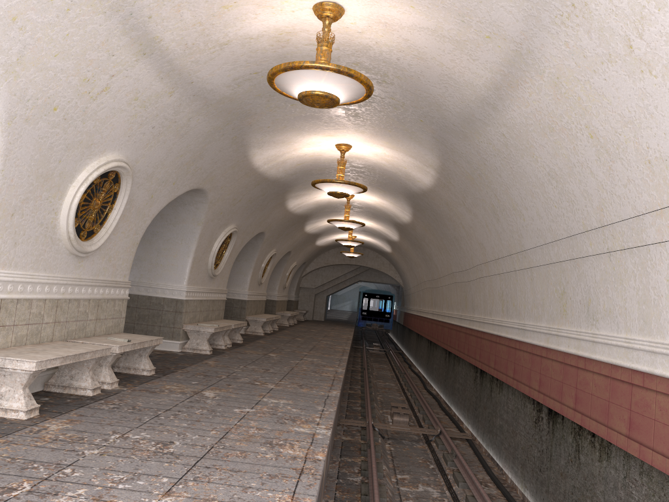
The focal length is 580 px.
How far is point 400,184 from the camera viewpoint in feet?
39.7

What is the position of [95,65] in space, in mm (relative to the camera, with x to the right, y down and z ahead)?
(-2120, -1646, 5129)

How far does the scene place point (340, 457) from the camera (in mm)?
8545

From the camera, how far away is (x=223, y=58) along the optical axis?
625 cm

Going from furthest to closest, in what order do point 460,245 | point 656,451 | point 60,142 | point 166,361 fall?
point 460,245, point 166,361, point 60,142, point 656,451

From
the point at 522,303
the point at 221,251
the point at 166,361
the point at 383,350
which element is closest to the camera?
the point at 522,303

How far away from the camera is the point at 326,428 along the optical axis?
5.77 meters

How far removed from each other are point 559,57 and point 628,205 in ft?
4.28

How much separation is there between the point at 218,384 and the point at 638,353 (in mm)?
5105

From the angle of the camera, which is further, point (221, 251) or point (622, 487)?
point (221, 251)

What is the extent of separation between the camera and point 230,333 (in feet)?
45.5

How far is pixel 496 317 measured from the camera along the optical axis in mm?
9653

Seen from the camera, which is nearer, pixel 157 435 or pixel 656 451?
pixel 656 451

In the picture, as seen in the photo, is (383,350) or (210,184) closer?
(210,184)

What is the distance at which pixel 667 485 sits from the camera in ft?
14.1

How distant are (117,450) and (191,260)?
684cm

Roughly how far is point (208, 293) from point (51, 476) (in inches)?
352

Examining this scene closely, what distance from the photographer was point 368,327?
37.2 m

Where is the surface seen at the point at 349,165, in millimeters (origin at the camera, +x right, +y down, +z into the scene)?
(301, -1745, 11860)

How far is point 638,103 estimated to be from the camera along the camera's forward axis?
3981 millimetres

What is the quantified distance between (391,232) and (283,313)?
5.98m

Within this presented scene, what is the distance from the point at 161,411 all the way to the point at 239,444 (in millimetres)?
1294

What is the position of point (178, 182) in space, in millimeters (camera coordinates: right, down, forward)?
(-2299, -1013, 8512)
